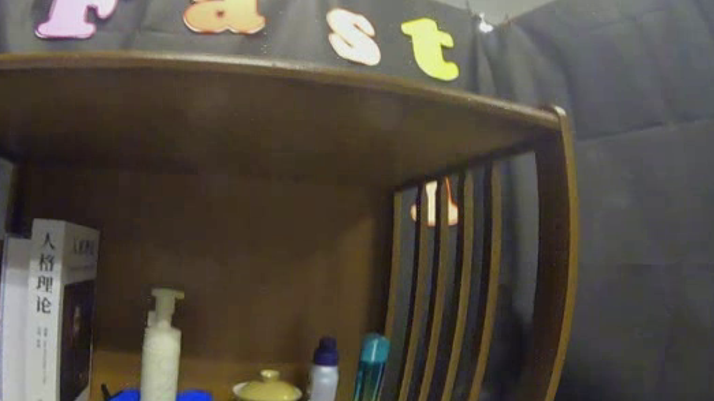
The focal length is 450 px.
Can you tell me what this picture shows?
A brown wooden shelf unit with slatted sides holds books, a pump bottle, a yellow lidded dish and two other bottles, with colourful letters on dark fabric behind it.
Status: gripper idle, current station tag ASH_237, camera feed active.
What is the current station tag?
ASH_237
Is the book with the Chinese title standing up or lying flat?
It is standing upright.
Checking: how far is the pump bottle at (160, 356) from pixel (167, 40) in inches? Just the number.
38.0
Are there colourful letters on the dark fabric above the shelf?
Yes, there are.
